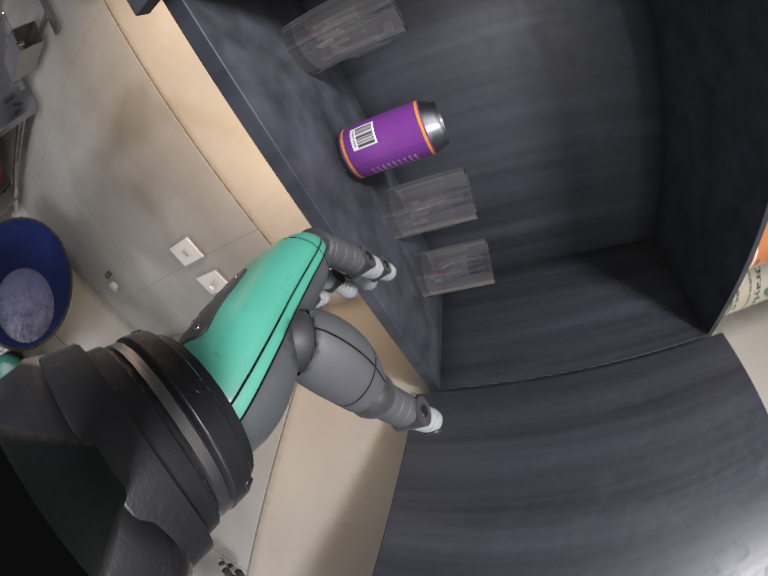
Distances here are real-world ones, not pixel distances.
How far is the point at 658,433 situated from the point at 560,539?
0.619 feet

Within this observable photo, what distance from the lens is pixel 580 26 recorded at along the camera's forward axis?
0.826ft

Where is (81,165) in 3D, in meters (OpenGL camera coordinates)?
(-0.945, 0.383, -0.532)

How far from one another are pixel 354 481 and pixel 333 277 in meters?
0.442

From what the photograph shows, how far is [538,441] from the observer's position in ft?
1.087

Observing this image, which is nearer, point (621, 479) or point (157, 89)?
point (621, 479)

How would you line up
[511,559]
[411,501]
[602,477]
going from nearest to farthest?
[511,559] < [602,477] < [411,501]

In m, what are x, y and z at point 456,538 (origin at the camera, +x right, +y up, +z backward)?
(0.088, -0.302, -0.265)

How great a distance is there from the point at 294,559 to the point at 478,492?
0.388 metres

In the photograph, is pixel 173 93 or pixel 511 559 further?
pixel 173 93

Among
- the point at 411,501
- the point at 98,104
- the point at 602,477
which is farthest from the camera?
the point at 98,104

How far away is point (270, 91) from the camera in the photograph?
0.715 ft

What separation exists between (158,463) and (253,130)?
0.247m

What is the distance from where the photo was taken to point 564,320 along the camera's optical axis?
485 millimetres

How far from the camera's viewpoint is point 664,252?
439 millimetres

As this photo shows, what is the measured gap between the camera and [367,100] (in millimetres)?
414

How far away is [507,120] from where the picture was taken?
40.1 centimetres

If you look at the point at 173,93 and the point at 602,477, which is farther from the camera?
the point at 173,93

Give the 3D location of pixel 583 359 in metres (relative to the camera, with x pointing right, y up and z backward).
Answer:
(0.338, -0.121, -0.420)

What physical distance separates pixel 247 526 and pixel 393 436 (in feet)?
1.293

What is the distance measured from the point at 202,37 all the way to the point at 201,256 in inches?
28.60

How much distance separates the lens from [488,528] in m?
0.261

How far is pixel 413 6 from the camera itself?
29.0 cm
